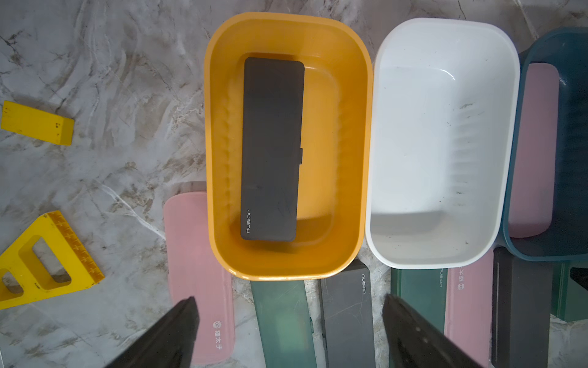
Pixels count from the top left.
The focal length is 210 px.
[request] Ignoring left-right and up-down, how far ahead of the fingers along the tool axis is the black case at pixel x=274, y=78?
[reply] Roughly 19 cm.
[request] What's the gripper-frame vertical offset between the gripper's line and the yellow bin at pixel x=311, y=40?
[reply] Up: 12 cm.
[request] Still short of the yellow triangle at pixel x=47, y=289 after the jaws advance 7.3 cm straight ahead? Answer yes or no.
[reply] Yes.
[request] Quick one: is the pink pencil case at pixel x=199, y=277 leftward of the tool tip? Answer yes or no.
[reply] Yes.
